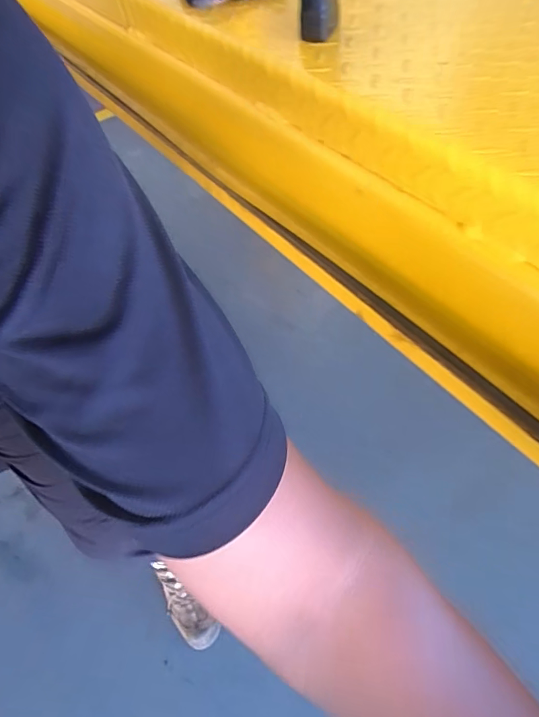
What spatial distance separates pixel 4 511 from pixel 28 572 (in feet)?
0.620

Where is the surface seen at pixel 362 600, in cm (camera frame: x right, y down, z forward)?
(4.0, 10.3, 19.5)

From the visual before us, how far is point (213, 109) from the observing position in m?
0.639

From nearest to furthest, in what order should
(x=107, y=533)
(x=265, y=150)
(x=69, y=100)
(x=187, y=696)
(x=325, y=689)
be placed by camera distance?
(x=69, y=100) < (x=325, y=689) < (x=265, y=150) < (x=107, y=533) < (x=187, y=696)

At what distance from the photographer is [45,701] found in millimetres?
1182

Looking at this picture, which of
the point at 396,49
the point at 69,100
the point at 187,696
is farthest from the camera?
the point at 187,696

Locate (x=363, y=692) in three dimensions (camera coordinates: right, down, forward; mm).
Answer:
(42, 148, 203)

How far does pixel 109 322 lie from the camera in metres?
0.170

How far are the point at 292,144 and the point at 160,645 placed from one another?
3.756 ft

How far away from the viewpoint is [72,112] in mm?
165

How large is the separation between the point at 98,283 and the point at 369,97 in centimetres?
37.5

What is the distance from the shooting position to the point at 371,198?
47.0 cm

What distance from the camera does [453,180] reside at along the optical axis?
1.238ft

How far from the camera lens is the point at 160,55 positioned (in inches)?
26.79

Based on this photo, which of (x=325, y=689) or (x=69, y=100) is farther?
(x=325, y=689)

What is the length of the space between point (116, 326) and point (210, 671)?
1165 millimetres

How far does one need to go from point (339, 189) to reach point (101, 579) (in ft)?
3.989

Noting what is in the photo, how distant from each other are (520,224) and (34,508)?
1.422 m

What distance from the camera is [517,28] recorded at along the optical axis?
0.476 metres

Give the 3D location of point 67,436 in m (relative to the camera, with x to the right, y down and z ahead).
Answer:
(-0.076, 0.029, 0.179)

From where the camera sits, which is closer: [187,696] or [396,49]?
[396,49]

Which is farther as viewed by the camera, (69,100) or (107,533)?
(107,533)

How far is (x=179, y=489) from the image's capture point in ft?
0.589
